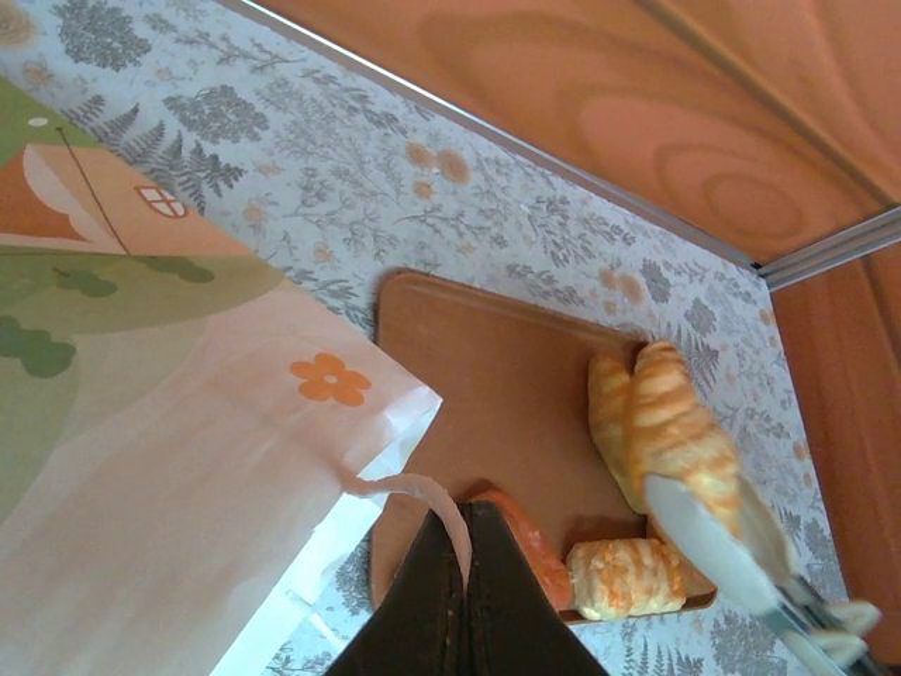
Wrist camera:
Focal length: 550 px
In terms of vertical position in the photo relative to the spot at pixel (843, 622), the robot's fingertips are further up.
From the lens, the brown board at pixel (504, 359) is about 19.4 inches away.
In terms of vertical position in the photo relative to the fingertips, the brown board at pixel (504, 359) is further up.
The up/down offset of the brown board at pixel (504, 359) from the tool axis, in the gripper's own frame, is 6.5 inches down.
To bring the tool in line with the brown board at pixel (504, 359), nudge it right.
